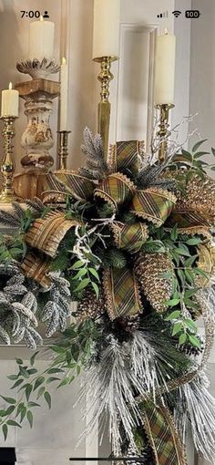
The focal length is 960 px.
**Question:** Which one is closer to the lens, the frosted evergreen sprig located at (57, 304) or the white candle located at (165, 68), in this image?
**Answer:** The frosted evergreen sprig

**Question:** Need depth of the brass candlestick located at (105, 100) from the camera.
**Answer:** 9.3 feet

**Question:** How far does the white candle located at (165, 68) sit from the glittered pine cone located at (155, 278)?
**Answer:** 2.5 feet

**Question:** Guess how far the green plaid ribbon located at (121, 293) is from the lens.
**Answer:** 8.1 feet

